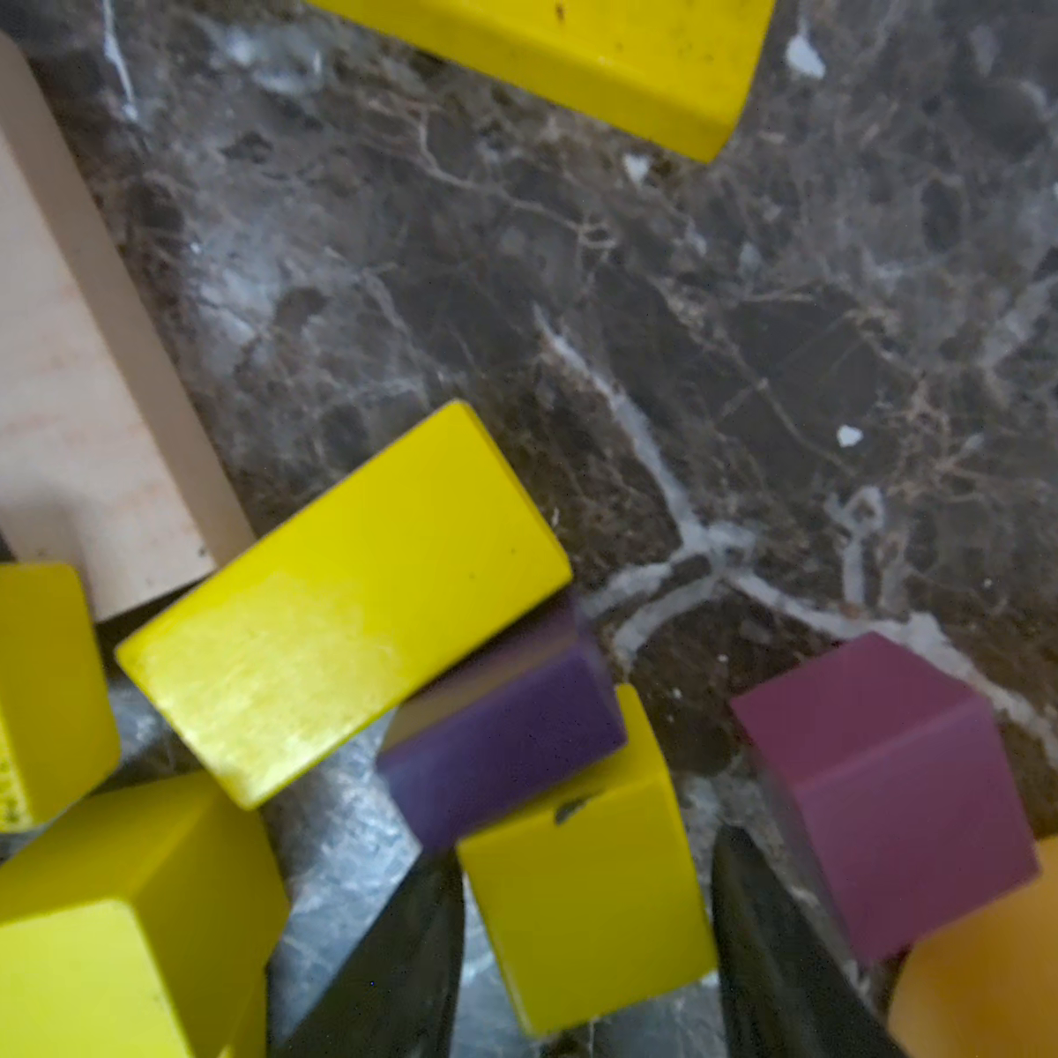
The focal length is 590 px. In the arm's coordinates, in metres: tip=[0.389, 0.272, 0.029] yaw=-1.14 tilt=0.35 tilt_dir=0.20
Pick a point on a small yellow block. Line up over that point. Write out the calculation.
Small yellow block: pixel (585, 915)
Spot straight below the gripper: (589, 862)
Gap right in the picture ≈ -0.001 m
Gap up in the picture ≈ 0.005 m, after correcting for the viewing angle (in raw pixels, the point is below the landing spot)
Picture right, in the arm's axes = (cos(yaw), sin(yaw)) = (cos(-1.14), sin(-1.14)) = (0.418, -0.909)
Picture up, in the arm's axes = (-sin(yaw), cos(yaw)) = (0.909, 0.418)
Move = gap right × picture right + gap up × picture up = -0.001 × (0.418, -0.909) + 0.005 × (0.909, 0.418) = (0.004, 0.003) m
New position = tip + move = (0.389, 0.272) + (0.004, 0.003) = (0.393, 0.275) m
Length of the move = √(0.004² + 0.003²) = 0.005 m
Lined up before the move (within 0.02 m)? 0.005 < 0.02, so yes
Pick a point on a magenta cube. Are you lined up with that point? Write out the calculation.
Magenta cube: pixel (887, 778)
Spot straight below the gripper: (589, 862)
Gap right in the picture ≈ 0.040 m
Gap up in the picture ≈ 0.020 m
Picture right, in the arm's axes = (cos(yaw), sin(yaw)) = (cos(-1.14), sin(-1.14)) = (0.418, -0.909)
Picture up, in the arm's axes = (-sin(yaw), cos(yaw)) = (0.909, 0.418)
Move = gap right × picture right + gap up × picture up = 0.040 × (0.418, -0.909) + 0.020 × (0.909, 0.418) = (0.035, -0.028) m
New position = tip + move = (0.389, 0.272) + (0.035, -0.028) = (0.424, 0.244) m
Length of the move = √(0.035² + (-0.028)²) = 0.045 m
Lined up (within 0.02 m)? 0.045 ≥ 0.02, so no
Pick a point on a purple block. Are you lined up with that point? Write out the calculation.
Purple block: pixel (503, 741)
Spot straight below the gripper: (589, 862)
Gap right in the picture ≈ -0.012 m
Gap up in the picture ≈ 0.027 m
Picture right, in the arm's axes = (cos(yaw), sin(yaw)) = (cos(-1.14), sin(-1.14)) = (0.418, -0.909)
Picture up, in the arm's axes = (-sin(yaw), cos(yaw)) = (0.909, 0.418)
Move = gap right × picture right + gap up × picture up = -0.012 × (0.418, -0.909) + 0.027 × (0.909, 0.418) = (0.020, 0.022) m
New position = tip + move = (0.389, 0.272) + (0.020, 0.022) = (0.409, 0.294) m
Length of the move = √(0.020² + 0.022²) = 0.030 m
Lined up (within 0.02 m)? 0.030 ≥ 0.02, so no
